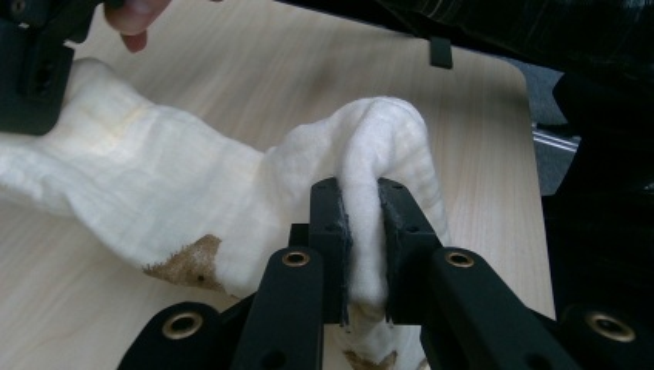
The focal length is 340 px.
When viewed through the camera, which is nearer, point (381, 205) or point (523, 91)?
point (381, 205)

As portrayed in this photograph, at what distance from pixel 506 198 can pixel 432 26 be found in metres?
0.196

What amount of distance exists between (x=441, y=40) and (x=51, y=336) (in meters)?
0.374

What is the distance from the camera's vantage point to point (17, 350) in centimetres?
15.1

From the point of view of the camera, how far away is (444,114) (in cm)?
27.5

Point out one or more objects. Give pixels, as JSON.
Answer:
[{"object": "fabric", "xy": [232, 191]}]

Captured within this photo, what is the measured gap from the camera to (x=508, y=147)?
26.3 centimetres

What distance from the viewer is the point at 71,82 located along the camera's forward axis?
12.5 cm

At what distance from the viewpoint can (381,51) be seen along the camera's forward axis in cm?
31.4

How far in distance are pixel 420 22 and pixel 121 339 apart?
0.347 metres

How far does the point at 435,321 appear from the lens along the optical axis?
0.232ft

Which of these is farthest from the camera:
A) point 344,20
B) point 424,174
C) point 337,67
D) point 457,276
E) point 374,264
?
point 344,20

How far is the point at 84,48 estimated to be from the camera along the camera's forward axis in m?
0.270

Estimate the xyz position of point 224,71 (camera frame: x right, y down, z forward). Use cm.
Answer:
(-8.3, -9.2, 27.3)

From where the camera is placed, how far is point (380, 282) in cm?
8.4

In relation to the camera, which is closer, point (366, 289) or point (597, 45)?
point (366, 289)

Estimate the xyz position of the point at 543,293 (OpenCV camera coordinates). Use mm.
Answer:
(130, 65, 197)

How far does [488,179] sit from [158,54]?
0.917 ft
